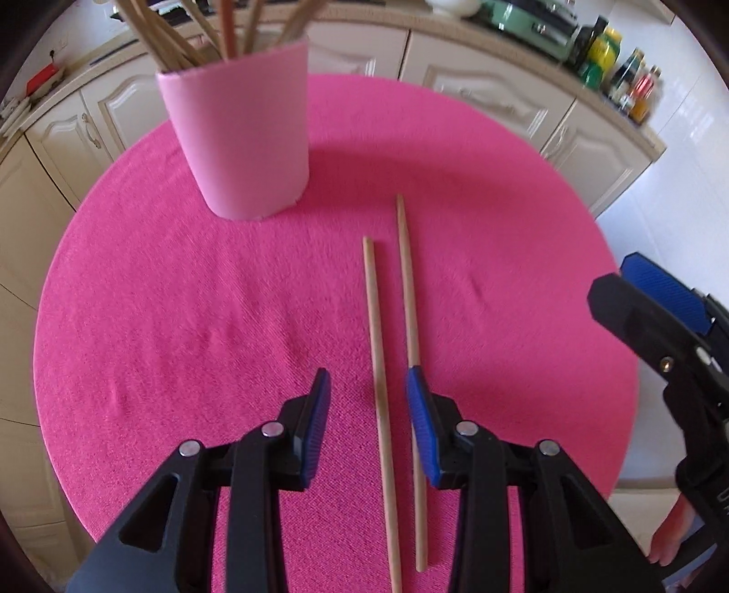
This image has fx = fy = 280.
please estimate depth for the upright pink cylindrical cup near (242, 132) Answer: Approx. 0.11 metres
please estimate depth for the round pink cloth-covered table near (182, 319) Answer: Approx. 0.13 metres
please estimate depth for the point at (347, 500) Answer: Approx. 0.11 metres
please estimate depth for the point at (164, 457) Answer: Approx. 0.10 metres
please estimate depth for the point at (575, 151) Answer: Approx. 0.51 metres
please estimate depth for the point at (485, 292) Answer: Approx. 0.17 metres
